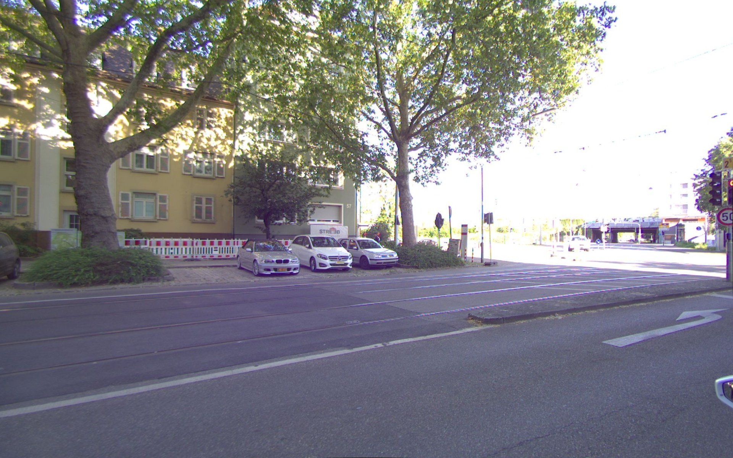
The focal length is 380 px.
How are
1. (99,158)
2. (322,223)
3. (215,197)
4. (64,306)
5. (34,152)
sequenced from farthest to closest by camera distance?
(322,223) > (215,197) > (34,152) > (99,158) > (64,306)

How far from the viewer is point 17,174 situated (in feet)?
66.8

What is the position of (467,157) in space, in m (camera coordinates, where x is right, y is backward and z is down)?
(6.48, -24.71, -4.72)

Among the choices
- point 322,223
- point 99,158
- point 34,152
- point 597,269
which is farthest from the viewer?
point 322,223

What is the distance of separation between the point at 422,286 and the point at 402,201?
37.4 ft

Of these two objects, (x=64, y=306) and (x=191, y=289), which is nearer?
(x=64, y=306)

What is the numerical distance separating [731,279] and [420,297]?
35.8ft

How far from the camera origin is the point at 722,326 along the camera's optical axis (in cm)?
619

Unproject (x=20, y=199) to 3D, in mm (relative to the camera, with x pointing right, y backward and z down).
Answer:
(-18910, -20397, -1711)

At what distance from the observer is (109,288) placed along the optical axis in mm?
10122

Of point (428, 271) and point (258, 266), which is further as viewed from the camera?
point (428, 271)

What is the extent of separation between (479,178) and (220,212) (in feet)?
57.5

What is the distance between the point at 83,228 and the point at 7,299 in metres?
5.29

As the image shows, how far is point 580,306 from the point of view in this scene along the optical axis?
7.51 metres

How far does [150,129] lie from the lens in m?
13.9

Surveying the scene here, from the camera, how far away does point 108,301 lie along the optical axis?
7732 mm

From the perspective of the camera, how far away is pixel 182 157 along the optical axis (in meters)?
24.8

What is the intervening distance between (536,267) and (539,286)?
685cm

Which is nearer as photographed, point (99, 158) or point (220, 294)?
point (220, 294)

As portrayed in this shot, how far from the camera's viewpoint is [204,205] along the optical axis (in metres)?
25.6

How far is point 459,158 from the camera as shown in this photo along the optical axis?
25.4 meters

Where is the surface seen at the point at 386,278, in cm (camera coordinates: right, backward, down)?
(54, -1223, 146)

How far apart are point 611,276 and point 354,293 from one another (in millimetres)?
10097
